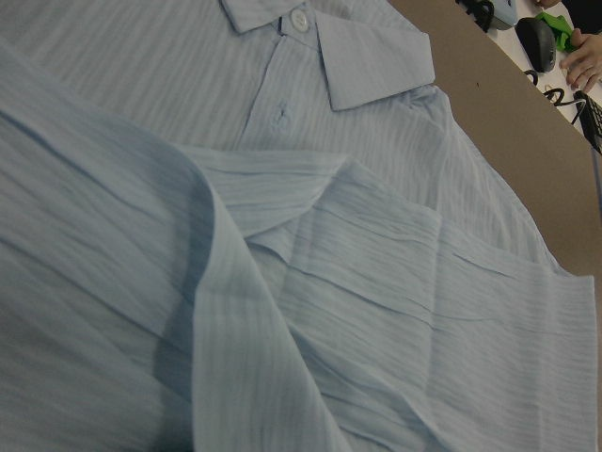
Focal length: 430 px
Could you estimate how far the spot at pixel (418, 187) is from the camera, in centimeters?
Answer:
26.6 cm
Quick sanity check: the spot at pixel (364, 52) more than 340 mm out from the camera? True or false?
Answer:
False
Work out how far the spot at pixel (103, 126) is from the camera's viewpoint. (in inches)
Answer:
6.2 in
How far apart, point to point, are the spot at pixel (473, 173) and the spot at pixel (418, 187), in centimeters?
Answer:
6.9 cm
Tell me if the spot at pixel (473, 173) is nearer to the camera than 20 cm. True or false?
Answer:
False
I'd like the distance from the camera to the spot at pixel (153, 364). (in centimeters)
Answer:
13.8 cm
